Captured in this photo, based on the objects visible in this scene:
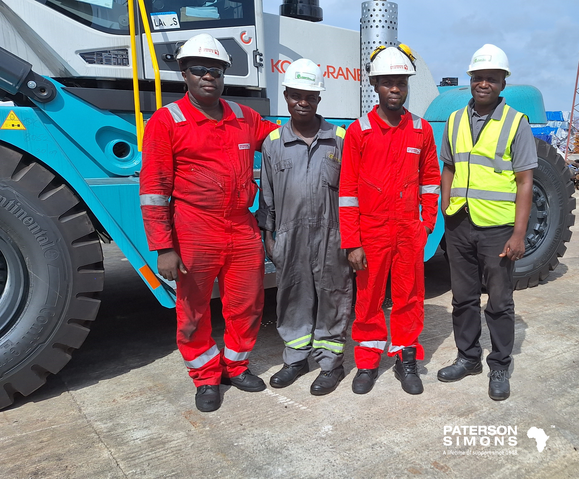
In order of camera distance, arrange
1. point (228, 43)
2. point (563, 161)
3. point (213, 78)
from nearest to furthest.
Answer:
point (213, 78) < point (228, 43) < point (563, 161)

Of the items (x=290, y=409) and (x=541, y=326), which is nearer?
(x=290, y=409)

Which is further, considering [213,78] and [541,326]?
[541,326]

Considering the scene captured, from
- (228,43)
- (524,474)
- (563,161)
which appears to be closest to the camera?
(524,474)

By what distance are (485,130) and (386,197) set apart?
620 mm

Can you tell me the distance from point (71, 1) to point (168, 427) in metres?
2.30

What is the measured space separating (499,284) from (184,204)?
1.69 metres

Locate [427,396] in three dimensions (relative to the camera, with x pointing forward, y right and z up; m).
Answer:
(2.78, 0.73, -0.82)

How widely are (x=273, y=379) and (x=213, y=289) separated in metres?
0.62

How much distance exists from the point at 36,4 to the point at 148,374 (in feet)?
6.92

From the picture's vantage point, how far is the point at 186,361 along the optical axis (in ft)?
9.23

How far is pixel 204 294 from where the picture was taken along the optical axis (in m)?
2.76

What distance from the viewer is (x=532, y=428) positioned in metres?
2.43

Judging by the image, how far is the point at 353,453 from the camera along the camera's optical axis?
2256mm

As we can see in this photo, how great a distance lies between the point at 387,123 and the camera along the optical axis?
9.03 feet

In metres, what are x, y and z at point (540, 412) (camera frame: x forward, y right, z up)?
(2.56, 1.22, -0.84)

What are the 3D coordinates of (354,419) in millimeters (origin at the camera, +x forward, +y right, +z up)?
(2555, 314, -870)

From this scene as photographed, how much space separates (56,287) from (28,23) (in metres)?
1.39

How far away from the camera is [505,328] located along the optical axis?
282 cm

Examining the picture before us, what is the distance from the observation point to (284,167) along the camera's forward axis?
2.79 metres

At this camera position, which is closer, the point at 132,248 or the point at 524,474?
the point at 524,474

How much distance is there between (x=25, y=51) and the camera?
280 centimetres

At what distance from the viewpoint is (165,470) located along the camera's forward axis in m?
2.18
